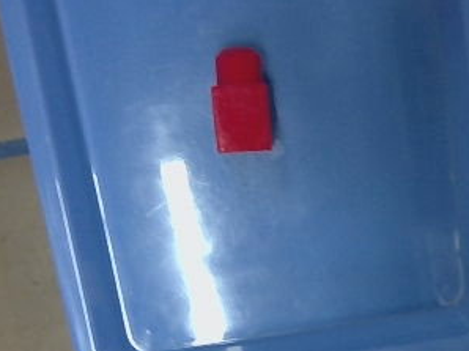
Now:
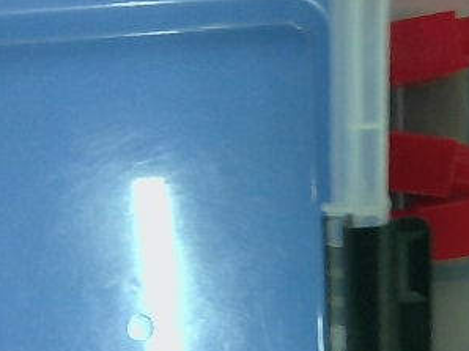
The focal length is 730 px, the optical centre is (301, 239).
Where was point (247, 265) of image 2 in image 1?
[371, 77]
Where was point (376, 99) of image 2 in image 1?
out of view
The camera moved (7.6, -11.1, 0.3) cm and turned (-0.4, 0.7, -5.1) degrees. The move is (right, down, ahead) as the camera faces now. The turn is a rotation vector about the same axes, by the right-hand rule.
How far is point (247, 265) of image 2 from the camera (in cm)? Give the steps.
Match in image 1: (371, 77)
Lens distortion: small
Corrected for the turn = (371, 77) rotated by (0.4, -0.7, 5.1) degrees = (376, 78)
Shift in y = 78 − 265 = -187 px
Pixels from centre = 78 − 239 = -161 px
Depth = (focal length × move down − pixels from centre × move ahead) ÷ shift = (730 × (-11.1) − (-161) × 0.3) ÷ (-187) = (-8103 − (-48.3)) ÷ (-187) = -8054.7 ÷ (-187) = 43.1 cm
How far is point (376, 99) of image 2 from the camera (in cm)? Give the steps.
Match in image 1: out of view, so can't triangulate
Estimated depth ≈ 25.0 cm
